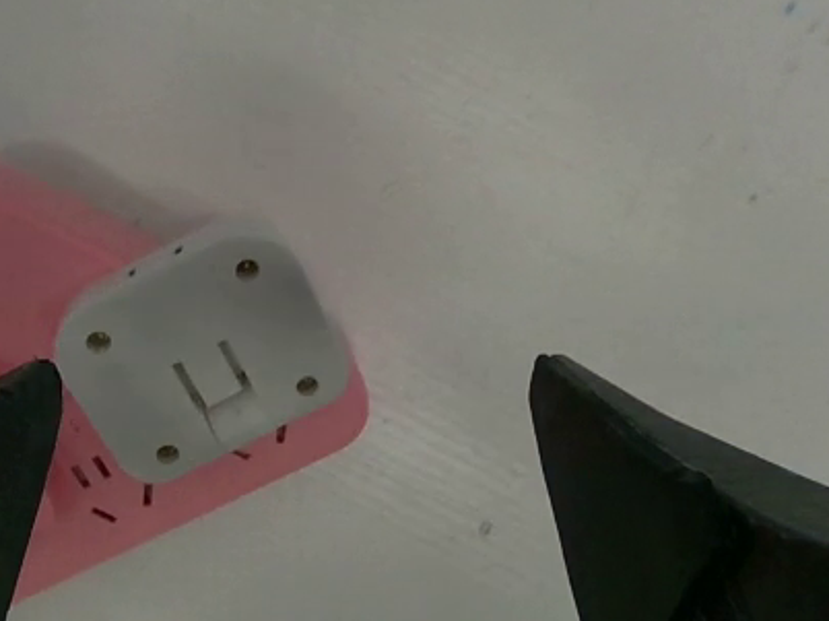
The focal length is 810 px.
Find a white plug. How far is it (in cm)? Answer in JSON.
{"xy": [207, 345], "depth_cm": 19.8}
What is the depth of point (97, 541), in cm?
22.6
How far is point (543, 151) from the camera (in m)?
0.256
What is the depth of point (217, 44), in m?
0.242
